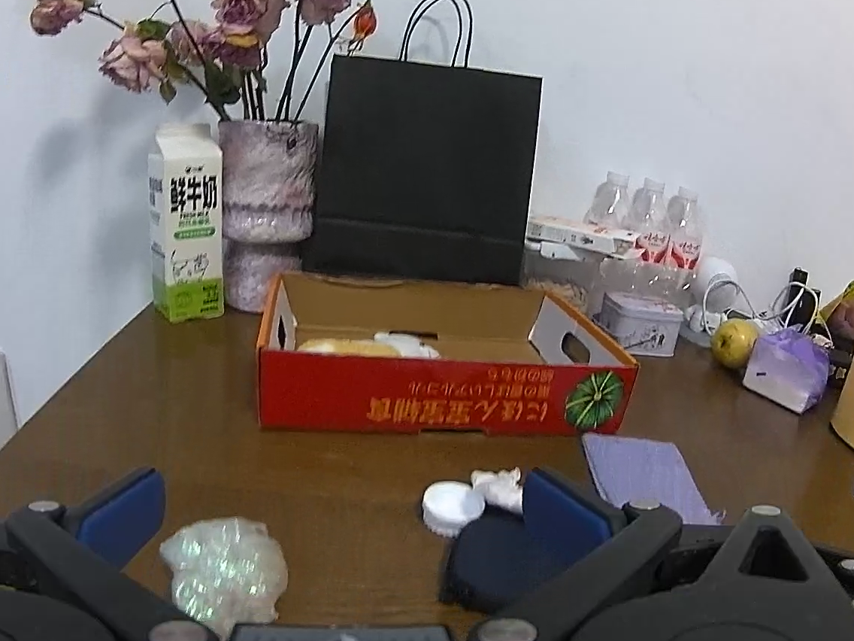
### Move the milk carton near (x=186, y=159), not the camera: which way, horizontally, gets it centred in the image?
right

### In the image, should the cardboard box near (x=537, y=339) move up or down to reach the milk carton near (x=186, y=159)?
up

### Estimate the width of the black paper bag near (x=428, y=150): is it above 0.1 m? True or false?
true

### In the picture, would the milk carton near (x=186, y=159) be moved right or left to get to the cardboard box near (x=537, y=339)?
right

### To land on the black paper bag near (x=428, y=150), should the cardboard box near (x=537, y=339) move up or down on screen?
up

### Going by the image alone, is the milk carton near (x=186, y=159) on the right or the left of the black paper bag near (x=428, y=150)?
left

